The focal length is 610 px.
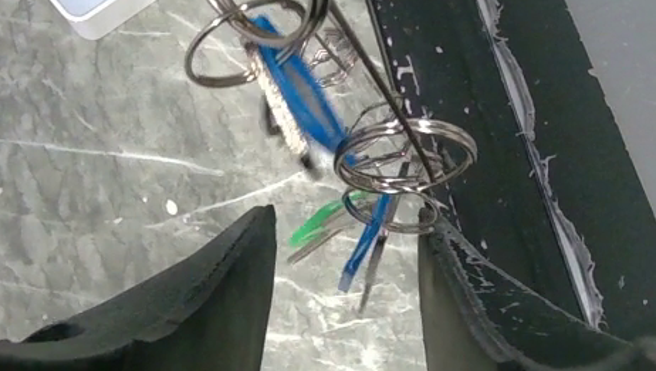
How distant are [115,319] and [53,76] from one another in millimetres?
314

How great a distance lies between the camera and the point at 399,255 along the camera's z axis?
32.9 cm

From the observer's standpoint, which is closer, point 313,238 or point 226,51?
point 313,238

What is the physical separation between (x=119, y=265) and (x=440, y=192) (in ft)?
0.574

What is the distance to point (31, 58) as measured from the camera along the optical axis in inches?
14.35

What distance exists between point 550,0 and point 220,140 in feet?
0.709

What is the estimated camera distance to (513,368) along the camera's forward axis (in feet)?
0.189

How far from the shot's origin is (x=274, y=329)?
1.051ft

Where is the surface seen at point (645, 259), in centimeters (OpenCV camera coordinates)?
(17.1, 4.0, 32.0)

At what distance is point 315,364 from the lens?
0.315 meters

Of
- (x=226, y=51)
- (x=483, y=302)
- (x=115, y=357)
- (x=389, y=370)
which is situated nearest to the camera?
(x=115, y=357)

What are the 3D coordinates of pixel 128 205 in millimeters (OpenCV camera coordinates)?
(-107, 10, 339)

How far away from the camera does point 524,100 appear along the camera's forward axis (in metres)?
0.345

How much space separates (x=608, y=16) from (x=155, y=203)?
0.290 meters

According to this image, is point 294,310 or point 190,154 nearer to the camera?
point 294,310

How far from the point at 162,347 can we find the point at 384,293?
25.7cm

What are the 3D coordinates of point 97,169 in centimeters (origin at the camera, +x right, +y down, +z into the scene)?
(-12.6, -0.9, 34.5)

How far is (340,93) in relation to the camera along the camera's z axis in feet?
1.163

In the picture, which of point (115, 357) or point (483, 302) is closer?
point (115, 357)

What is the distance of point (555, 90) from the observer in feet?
1.139

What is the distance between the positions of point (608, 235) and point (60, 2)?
1.083ft

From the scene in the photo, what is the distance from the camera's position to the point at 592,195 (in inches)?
12.98

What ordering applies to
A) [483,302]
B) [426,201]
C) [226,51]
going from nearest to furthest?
[483,302], [426,201], [226,51]
